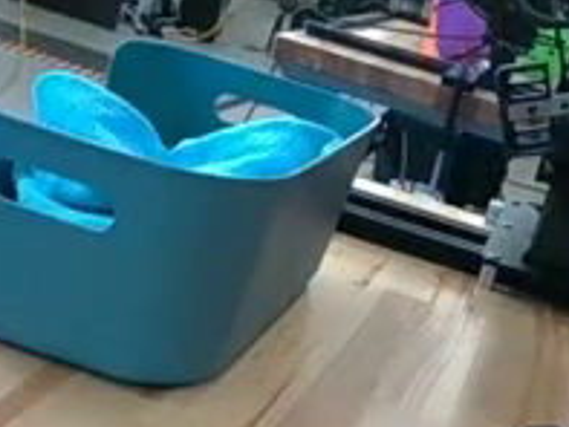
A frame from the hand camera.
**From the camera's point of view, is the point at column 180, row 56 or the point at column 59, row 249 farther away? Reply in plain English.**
The point at column 180, row 56 is farther.

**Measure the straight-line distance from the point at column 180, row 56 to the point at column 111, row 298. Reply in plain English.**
The distance is about 10.9 inches.

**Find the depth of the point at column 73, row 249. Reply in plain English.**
Looks like 17.9 inches.

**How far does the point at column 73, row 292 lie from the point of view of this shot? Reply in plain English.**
Looks like 18.3 inches.

